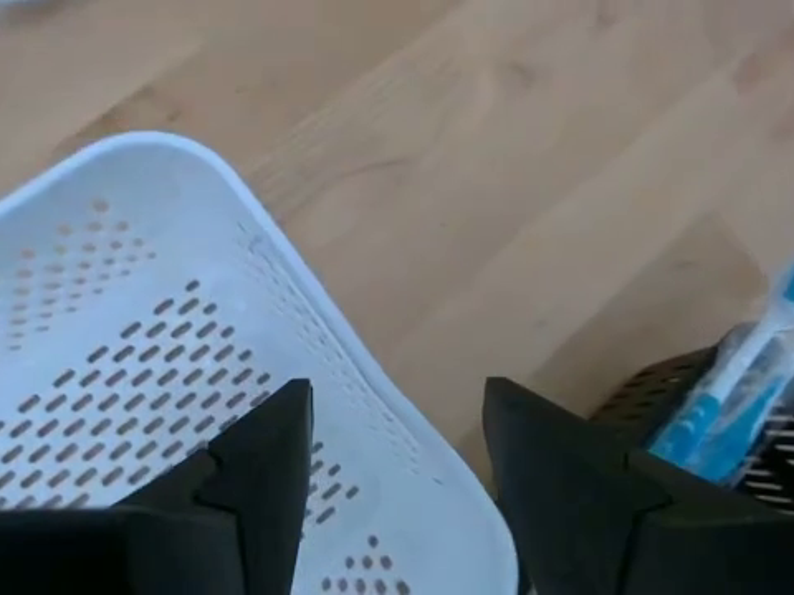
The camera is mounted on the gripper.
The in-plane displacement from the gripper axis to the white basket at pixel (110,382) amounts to 9 cm left and 4 cm down.
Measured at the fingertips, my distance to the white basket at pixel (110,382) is 12 cm.
